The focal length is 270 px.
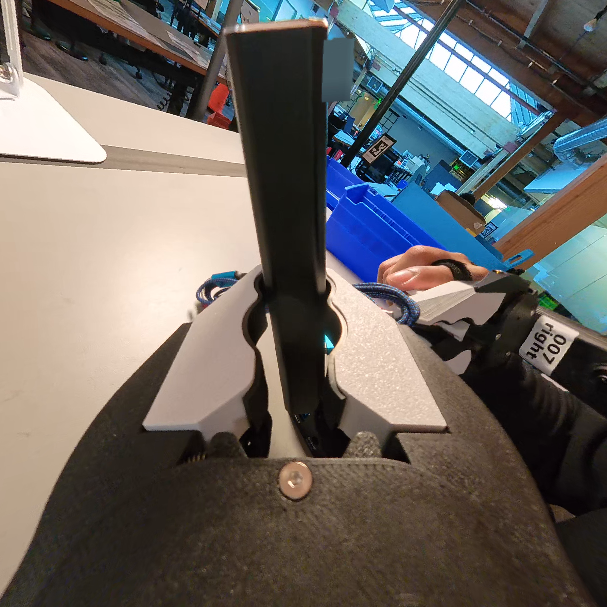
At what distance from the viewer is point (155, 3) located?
104.42 inches

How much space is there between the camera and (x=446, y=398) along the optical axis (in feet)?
0.23

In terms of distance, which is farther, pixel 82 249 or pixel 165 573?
pixel 82 249

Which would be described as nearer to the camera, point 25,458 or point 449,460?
point 449,460

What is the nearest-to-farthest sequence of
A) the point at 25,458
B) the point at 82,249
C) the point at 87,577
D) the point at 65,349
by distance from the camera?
the point at 87,577 < the point at 25,458 < the point at 65,349 < the point at 82,249

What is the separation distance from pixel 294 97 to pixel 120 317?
0.19 m

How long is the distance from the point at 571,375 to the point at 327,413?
227 millimetres

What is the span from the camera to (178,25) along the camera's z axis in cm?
367.6

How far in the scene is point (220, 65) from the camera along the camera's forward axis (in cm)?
54.1

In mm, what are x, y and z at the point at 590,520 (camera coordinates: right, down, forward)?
(268, 202, 273)

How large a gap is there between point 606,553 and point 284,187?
0.38 metres

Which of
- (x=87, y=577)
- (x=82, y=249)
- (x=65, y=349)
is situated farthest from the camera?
(x=82, y=249)

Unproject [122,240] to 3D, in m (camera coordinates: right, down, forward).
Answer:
(-0.164, -0.058, 0.241)

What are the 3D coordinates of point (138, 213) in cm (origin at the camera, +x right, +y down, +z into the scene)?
(-17.1, -9.4, 27.4)

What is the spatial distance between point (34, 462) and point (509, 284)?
0.29 metres

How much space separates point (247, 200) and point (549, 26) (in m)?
6.10

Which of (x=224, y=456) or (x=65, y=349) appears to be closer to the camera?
(x=224, y=456)

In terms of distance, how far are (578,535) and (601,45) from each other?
5977 millimetres

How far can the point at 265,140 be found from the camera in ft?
0.23

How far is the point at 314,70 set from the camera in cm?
6.2

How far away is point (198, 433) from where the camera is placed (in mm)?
63

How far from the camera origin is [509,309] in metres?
0.21

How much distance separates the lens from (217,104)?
3.58m
